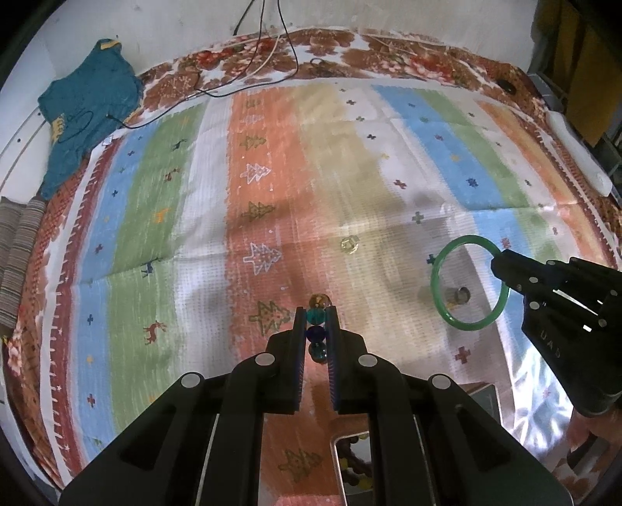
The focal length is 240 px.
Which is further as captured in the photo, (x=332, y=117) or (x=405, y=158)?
(x=332, y=117)

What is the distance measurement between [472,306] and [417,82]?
599mm

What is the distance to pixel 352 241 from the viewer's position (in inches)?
10.47

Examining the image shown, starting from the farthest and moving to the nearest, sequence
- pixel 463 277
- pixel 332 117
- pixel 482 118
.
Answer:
pixel 482 118, pixel 332 117, pixel 463 277

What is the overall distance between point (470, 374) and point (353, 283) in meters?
0.168

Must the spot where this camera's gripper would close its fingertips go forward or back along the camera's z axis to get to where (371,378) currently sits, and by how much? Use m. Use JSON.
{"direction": "back", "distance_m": 0.062}

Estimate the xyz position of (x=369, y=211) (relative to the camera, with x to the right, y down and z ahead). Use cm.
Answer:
(6.6, -5.4, 28.0)

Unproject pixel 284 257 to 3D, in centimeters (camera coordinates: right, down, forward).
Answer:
(-3.3, 0.1, 25.7)

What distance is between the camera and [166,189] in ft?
0.990

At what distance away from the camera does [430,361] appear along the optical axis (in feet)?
0.681

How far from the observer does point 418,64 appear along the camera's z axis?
1.683 feet

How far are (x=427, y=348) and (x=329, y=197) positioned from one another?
210mm

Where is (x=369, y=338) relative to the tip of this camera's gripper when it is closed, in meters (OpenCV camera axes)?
(0.053, 0.045, 0.089)

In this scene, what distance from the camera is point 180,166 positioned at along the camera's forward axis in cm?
32.2

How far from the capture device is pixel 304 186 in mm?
301

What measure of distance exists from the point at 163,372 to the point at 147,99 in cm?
70.5

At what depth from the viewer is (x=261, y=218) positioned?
27.8cm

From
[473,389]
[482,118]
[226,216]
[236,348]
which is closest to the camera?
[473,389]

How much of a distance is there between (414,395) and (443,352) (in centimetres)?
18.9

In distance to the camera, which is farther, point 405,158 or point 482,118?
point 482,118

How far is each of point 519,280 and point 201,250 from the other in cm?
30.6

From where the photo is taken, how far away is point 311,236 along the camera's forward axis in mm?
268

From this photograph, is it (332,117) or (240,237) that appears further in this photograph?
(332,117)

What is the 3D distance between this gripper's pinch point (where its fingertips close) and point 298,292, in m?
0.111

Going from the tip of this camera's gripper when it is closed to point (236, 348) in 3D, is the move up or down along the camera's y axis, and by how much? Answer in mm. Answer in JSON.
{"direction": "down", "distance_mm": 53}

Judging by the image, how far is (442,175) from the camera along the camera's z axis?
0.314 m

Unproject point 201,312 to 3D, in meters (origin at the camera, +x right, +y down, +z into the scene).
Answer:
(-0.117, 0.058, 0.224)
